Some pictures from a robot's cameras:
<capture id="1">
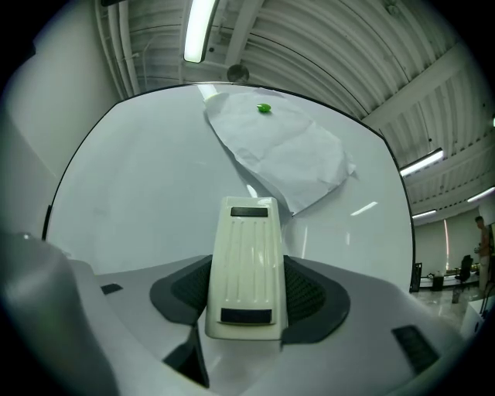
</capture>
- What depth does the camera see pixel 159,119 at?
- Seen from the camera, pixel 159,119 lies at a depth of 20.0 cm.
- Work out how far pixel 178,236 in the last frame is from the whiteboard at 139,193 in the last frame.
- Measured point to point, pixel 178,236 in the last frame and the whiteboard at 139,193 in the last frame are 9.4 cm apart.
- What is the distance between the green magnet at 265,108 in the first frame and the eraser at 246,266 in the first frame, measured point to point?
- In the real scene, the green magnet at 265,108 in the first frame and the eraser at 246,266 in the first frame are separated by 26.6 cm, point to point.
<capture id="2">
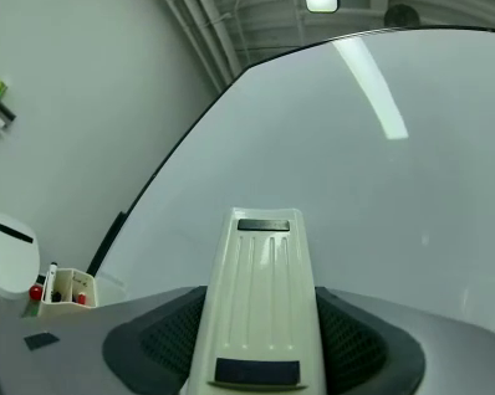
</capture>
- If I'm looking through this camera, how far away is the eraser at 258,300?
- The camera sees the eraser at 258,300 at a depth of 8.2 cm.
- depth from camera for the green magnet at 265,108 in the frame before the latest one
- The green magnet at 265,108 in the frame before the latest one is at a depth of 20.1 cm.
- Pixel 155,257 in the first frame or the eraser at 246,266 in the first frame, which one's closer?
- Out of the eraser at 246,266 in the first frame and pixel 155,257 in the first frame, closest to the camera is the eraser at 246,266 in the first frame.
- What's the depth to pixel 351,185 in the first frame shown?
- The estimated depth of pixel 351,185 in the first frame shown from the camera is 15.8 cm.
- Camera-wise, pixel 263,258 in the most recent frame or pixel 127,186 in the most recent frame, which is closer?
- In the comparison between pixel 263,258 in the most recent frame and pixel 127,186 in the most recent frame, the closer to the camera is pixel 263,258 in the most recent frame.
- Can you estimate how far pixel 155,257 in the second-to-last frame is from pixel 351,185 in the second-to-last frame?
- Measured in 3D, the distance from pixel 351,185 in the second-to-last frame to pixel 155,257 in the second-to-last frame is 29.9 cm.
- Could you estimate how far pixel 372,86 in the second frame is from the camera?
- Pixel 372,86 in the second frame is at a depth of 19.7 cm.
